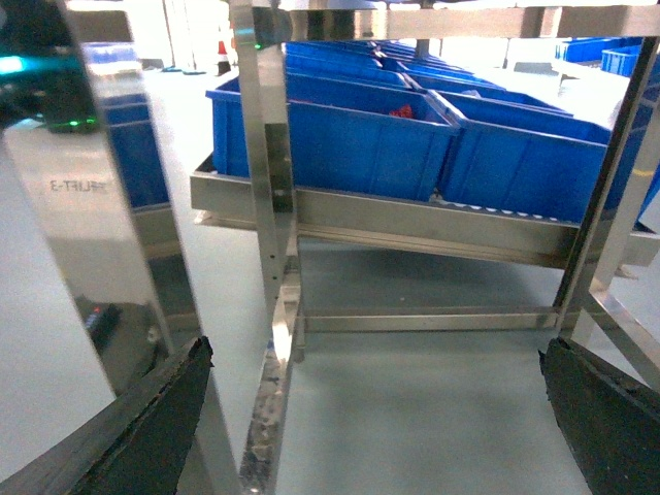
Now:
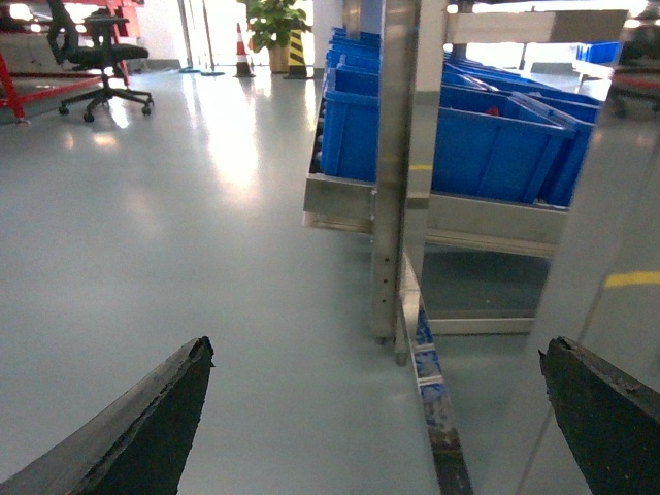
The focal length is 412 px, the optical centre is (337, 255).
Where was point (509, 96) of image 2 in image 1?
[425, 94]
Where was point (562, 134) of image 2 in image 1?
[446, 131]
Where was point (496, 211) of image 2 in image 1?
[383, 209]
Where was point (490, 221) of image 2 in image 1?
[379, 218]
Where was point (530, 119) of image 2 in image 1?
[432, 117]
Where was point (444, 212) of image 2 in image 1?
[332, 210]
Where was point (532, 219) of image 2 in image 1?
[421, 216]
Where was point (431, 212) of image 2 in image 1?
[317, 210]
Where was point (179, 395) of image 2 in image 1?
on the gripper
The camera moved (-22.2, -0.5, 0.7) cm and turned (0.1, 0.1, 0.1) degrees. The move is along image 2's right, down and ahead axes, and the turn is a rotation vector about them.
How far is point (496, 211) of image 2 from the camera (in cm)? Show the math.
Match in image 1: (383, 209)
Lens distortion: small
Without the rotation = (383, 209) rotated by (-0.1, -0.1, -0.1) degrees = (382, 210)
Disparity in x = 382 - 496 = -114 px
Pixels from centre = 382 - 337 = 45 px
Depth = (focal length * move right - pixels from centre * move ahead) / disparity = (412 * (-22.2) - 45 * 0.7) / (-114) = (-9146.4 - 31.5) / (-114) = -9177.9 / (-114) = 80.5 cm
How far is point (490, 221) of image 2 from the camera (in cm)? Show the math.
Match in image 1: (379, 218)
Lens distortion: small
Without the rotation = (379, 218) rotated by (-0.1, -0.1, -0.1) degrees = (378, 219)
Disparity in x = 378 - 490 = -112 px
Pixels from centre = 378 - 337 = 41 px
Depth = (focal length * move right - pixels from centre * move ahead) / disparity = (412 * (-22.2) - 41 * 0.7) / (-112) = (-9146.4 - 28.7) / (-112) = -9175.1 / (-112) = 81.9 cm
